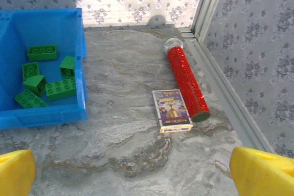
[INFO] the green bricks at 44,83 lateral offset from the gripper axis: Left 180 mm.
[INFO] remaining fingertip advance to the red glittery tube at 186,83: 301 mm.
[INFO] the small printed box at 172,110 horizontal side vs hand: Right.
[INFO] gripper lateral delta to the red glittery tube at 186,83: Right 115 mm.
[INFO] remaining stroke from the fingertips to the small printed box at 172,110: 255 mm.
